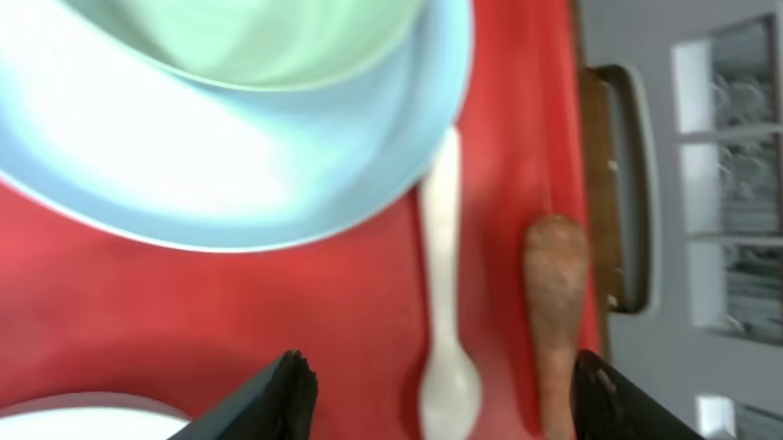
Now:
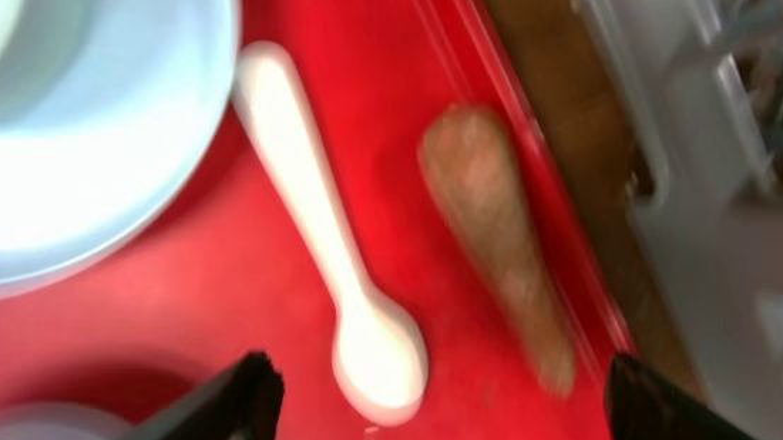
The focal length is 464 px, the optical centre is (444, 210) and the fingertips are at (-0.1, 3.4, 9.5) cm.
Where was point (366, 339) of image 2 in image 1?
[446, 382]
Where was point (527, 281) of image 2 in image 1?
[570, 357]
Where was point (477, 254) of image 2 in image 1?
[546, 330]
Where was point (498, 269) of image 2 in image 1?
[557, 345]
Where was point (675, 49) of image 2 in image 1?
[699, 226]
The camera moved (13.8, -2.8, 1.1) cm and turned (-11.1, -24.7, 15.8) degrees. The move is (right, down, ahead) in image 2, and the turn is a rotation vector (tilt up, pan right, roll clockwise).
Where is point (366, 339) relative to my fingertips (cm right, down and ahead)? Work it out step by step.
Same point in image 1: (446, 382)
Lens distortion: small
Corrected for the turn = (446, 382) rotated by (11.1, 24.7, -15.8) degrees = (692, 263)
Parallax in x = 692 − 366 = 326 px
Pixels from centre = 692 − 444 = 248 px
Depth = (focal length × move right − pixels from centre × move ahead) / parallax = (464 × 13.8 − 248 × 1.1) / 326 = (6403.2 − 272.8) / 326 = 6130.4 / 326 = 18.8 cm
Right of the camera = (x − centre x) × depth / focal length = (366 − 444) × 18.8 / 464 = -3.2 cm
Down from the camera = (y − centre y) × depth / focal length = (339 − 210) × 18.8 / 464 = 5.2 cm
From the fingertips = (right, down, depth) − fingertips = (-3.2, 5.2, 18.8) − (-0.1, 3.4, 9.5) = (-3.1, 1.8, 9.3) cm
Would closing now pinch that exact spot? no
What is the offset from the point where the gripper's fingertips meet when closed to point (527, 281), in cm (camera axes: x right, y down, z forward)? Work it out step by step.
Same point in image 1: (570, 357)
Lens distortion: small
Corrected for the turn = (570, 357) rotated by (11.1, 24.7, -15.8) degrees = (853, 208)
Parallax in x = 853 − 527 = 326 px
Pixels from centre = 853 − 444 = 409 px
Depth = (focal length × move right − pixels from centre × move ahead) / parallax = (464 × 13.8 − 409 × 1.1) / 326 = (6403.2 − 449.9) / 326 = 5953.3 / 326 = 18.3 cm
Right of the camera = (x − centre x) × depth / focal length = (527 − 444) × 18.3 / 464 = 3.3 cm
Down from the camera = (y − centre y) × depth / focal length = (281 − 210) × 18.3 / 464 = 2.8 cm
From the fingertips = (right, down, depth) − fingertips = (3.3, 2.8, 18.3) − (-0.1, 3.4, 9.5) = (3.4, -0.6, 8.8) cm
Would closing now pinch that exact spot? no
